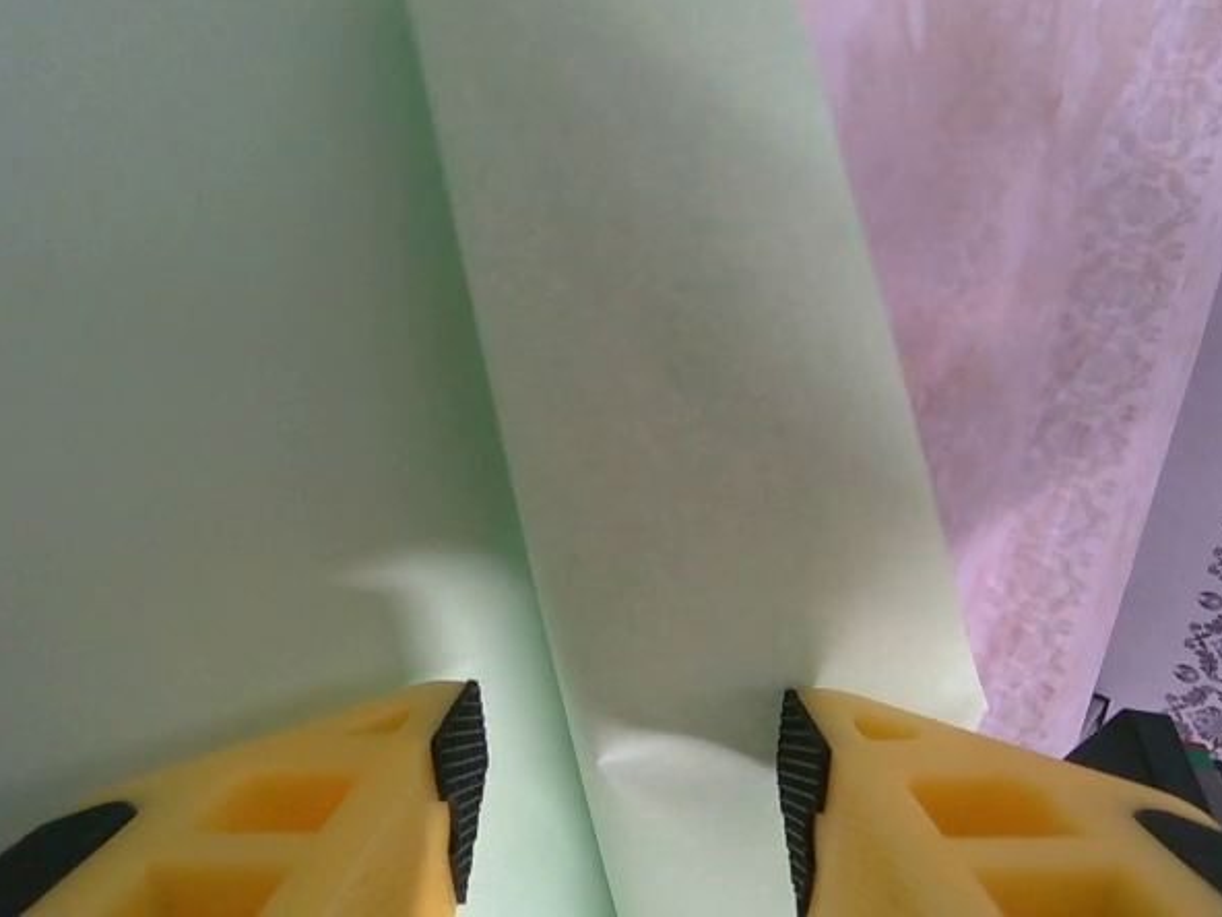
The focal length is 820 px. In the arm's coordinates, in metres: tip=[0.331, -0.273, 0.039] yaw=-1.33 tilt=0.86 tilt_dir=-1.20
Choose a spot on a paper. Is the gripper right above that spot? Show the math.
Paper: at (725, 498)
Where the gripper would land: (633, 724)
Gap right in the picture ≈ 0.011 m
Gap up in the picture ≈ 0.026 m
Picture right, in the arm's axes = (cos(yaw), sin(yaw)) = (cos(-1.33), sin(-1.33)) = (0.238, -0.971)
Picture up, in the arm's axes = (-sin(yaw), cos(yaw)) = (0.971, 0.238)
Move = gap right · picture right + gap up · picture up = 0.011 · (0.238, -0.971) + 0.026 · (0.971, 0.238) = (0.028, -0.004) m
Target = tip + move = (0.331, -0.273) + (0.028, -0.004) = (0.359, -0.277) m
Distance to move = √(0.028² + (-0.004)²) = 0.028 m
Lined up (within 0.02 m)? 0.028 ≥ 0.02, so no
